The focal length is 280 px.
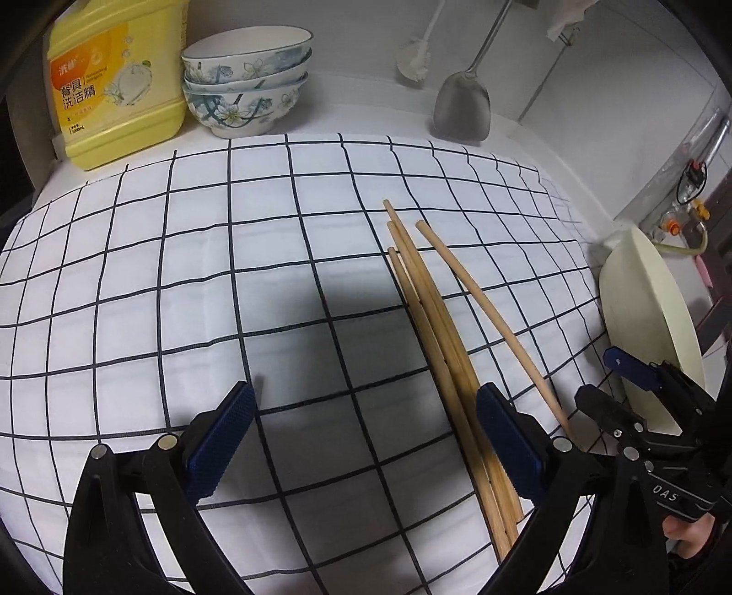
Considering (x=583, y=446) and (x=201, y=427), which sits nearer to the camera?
(x=201, y=427)

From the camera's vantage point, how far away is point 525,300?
19.8 centimetres

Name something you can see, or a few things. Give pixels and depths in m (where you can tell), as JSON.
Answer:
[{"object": "yellow detergent bottle", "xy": [114, 87]}, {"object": "hanging metal spatula", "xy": [462, 105], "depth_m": 0.254}, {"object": "cream utensil holder", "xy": [649, 320]}, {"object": "brush", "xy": [416, 55]}]

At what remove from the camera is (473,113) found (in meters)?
0.265

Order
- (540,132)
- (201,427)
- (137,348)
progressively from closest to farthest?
(201,427)
(137,348)
(540,132)

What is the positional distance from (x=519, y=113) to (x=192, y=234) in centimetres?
56.6

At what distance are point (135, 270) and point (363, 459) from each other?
166 millimetres

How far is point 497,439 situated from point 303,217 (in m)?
0.166

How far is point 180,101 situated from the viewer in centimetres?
15.8

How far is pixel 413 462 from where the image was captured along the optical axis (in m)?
0.122

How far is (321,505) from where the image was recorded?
0.333ft

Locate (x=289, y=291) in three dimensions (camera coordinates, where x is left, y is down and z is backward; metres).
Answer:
(0.041, -0.008, -0.148)

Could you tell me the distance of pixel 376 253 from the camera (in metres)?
0.178

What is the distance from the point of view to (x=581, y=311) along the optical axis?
219 millimetres

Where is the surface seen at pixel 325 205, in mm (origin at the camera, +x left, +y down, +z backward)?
(28, -71, -186)

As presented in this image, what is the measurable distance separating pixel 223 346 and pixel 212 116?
7.49 inches

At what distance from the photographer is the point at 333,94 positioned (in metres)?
0.275

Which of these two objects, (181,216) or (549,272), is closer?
(181,216)
